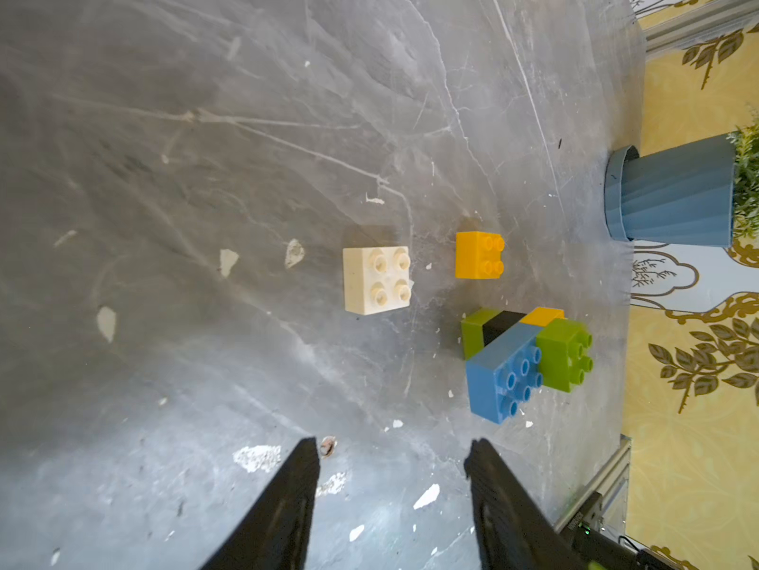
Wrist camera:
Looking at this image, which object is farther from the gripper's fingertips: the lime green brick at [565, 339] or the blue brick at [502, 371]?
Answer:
the lime green brick
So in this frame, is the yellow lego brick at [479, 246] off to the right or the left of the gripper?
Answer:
right
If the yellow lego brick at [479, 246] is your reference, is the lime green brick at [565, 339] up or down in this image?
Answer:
down
